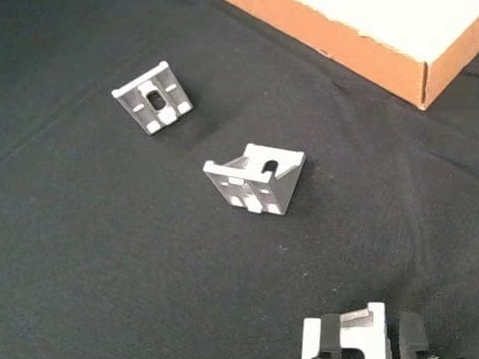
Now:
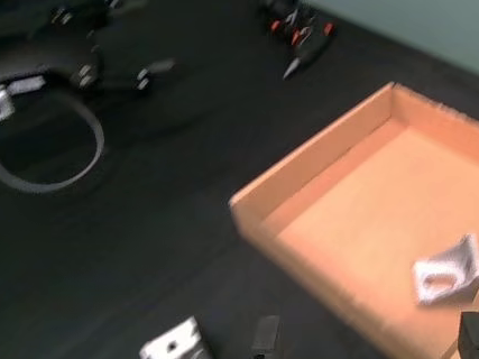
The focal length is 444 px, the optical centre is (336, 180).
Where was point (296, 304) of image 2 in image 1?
[275, 48]
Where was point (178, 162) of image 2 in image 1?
out of view
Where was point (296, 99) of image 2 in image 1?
out of view
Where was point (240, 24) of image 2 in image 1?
out of view
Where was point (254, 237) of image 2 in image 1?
out of view
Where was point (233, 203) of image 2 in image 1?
out of view
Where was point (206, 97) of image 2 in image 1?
out of view
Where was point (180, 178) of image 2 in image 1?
out of view
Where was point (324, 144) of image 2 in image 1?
out of view
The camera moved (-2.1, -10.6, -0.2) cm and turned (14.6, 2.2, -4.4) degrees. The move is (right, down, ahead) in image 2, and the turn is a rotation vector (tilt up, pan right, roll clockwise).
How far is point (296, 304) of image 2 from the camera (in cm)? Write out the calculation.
Same point in image 1: (275, 48)
Lens distortion: small
Without the rotation = (275, 48) rotated by (-14.6, -2.2, 4.4) degrees = (266, 160)
Shift in y = 160 - 304 = -144 px
Pixels from centre = 160 - 180 = -20 px
Depth = (focal length * move down - pixels from centre * move ahead) / shift = (444 * (-10.6) - (-20) * (-0.2)) / (-144) = (-4706.4 - 4) / (-144) = -4710.4 / (-144) = 32.7 cm
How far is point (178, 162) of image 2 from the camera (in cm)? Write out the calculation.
Same point in image 1: out of view, so can't triangulate
Depth ~ 42.8 cm
